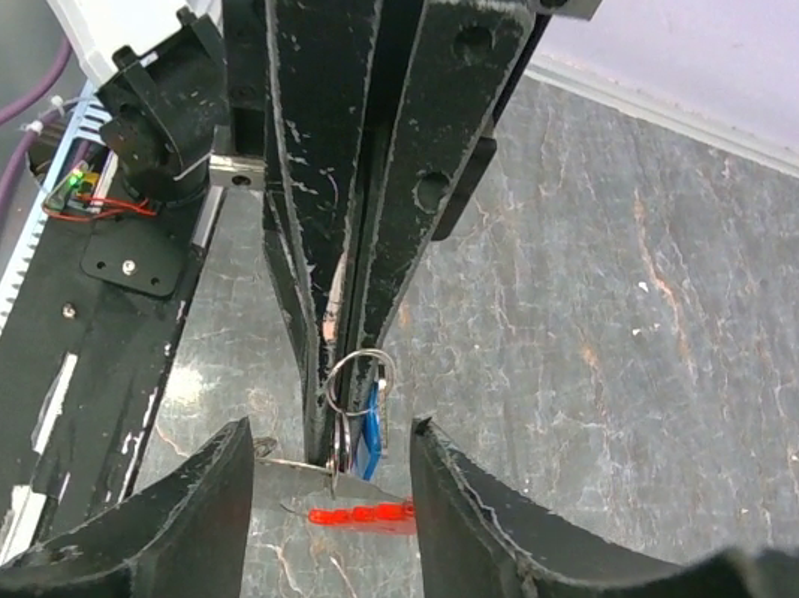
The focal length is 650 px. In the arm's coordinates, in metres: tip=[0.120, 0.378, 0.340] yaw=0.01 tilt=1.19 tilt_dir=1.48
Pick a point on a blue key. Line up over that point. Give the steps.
Blue key: at (370, 434)
Going straight down, the gripper lands at: (312, 447)
Error right in the picture ≈ 0.015 m
Error up in the picture ≈ 0.004 m
Picture right, in the arm's axes = (cos(yaw), sin(yaw)) = (cos(0.01), sin(0.01)) = (1.000, 0.010)
Picture up, in the arm's axes = (-sin(yaw), cos(yaw)) = (-0.010, 1.000)
Move = error right * picture right + error up * picture up = 0.015 * (1.000, 0.010) + 0.004 * (-0.010, 1.000) = (0.015, 0.004) m
Goal = tip + move = (0.120, 0.378) + (0.015, 0.004) = (0.135, 0.382) m
Distance to move = sqrt(0.015^2 + 0.004^2) = 0.016 m
Lined up before moving (within 0.02 m)? 0.016 < 0.02, so yes
